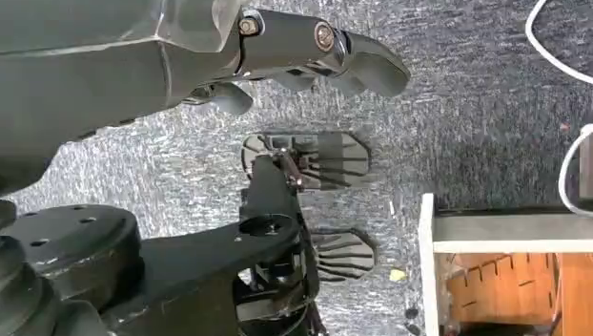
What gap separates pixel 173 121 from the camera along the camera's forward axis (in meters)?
0.833

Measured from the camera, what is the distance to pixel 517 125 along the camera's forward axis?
59.6 centimetres

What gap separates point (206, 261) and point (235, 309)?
42mm

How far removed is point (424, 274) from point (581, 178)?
0.877ft

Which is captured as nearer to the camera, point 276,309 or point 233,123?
point 276,309

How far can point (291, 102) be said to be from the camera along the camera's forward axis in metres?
0.719

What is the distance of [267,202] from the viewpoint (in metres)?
0.433

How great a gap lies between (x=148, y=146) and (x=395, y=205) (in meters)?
0.526

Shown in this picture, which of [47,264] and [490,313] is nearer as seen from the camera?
[47,264]

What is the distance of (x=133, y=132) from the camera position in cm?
87.9

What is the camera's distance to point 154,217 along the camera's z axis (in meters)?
0.919

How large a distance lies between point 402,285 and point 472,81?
37.4 cm

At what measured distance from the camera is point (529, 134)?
1.945 feet

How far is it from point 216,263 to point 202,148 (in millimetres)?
558

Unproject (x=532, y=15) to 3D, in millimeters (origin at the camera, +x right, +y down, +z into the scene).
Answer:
(317, -204, 551)

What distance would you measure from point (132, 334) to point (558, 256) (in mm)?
587

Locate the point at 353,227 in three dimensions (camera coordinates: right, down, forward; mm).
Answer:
(103, 109, 741)

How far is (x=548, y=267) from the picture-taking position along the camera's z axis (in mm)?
603

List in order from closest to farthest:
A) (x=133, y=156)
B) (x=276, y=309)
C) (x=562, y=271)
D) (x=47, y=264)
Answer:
(x=47, y=264)
(x=276, y=309)
(x=562, y=271)
(x=133, y=156)

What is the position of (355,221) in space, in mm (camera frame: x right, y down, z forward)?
(106, 98, 736)

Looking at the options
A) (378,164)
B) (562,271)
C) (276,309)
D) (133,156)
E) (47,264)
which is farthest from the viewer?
(133,156)

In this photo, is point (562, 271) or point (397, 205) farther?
point (397, 205)

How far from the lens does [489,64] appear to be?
58.9cm
